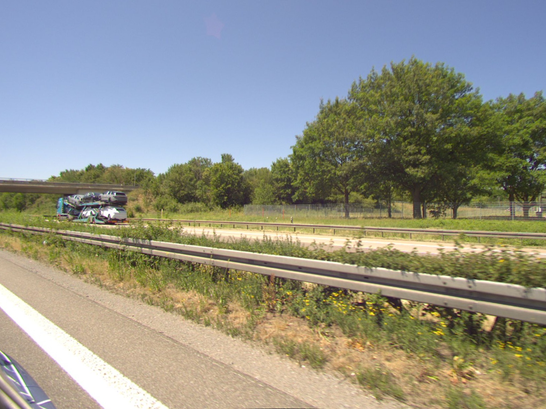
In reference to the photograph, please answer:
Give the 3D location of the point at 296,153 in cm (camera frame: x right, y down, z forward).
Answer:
(317, -661, 4500)

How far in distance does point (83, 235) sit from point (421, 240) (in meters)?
18.0

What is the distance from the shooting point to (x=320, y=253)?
1275cm

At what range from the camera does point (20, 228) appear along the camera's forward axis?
612 inches

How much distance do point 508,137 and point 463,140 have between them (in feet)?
17.2

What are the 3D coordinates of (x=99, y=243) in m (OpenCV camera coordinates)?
(-4.66, 1.04, 9.38)

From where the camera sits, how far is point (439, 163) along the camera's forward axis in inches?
1288

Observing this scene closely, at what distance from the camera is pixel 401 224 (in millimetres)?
27250

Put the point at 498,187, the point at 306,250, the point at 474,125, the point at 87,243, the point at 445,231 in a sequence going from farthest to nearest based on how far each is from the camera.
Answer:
the point at 474,125
the point at 498,187
the point at 445,231
the point at 306,250
the point at 87,243

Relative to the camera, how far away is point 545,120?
3843 cm

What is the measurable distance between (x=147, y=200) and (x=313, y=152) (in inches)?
1855

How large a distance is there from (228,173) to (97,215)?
37.5 m

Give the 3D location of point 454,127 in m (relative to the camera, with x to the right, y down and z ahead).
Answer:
(18.65, -7.71, 34.28)

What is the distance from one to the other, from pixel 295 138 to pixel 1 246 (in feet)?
122

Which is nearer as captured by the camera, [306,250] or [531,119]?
[306,250]

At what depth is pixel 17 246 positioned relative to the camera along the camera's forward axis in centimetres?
1282

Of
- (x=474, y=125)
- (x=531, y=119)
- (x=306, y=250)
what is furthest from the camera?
(x=531, y=119)

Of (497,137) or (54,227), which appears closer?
(54,227)

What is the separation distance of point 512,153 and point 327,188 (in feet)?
74.1

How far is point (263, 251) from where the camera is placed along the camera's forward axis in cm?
1339

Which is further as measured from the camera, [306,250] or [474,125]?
[474,125]

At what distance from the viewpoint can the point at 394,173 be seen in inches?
1574

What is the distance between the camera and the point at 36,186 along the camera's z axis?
70205 mm
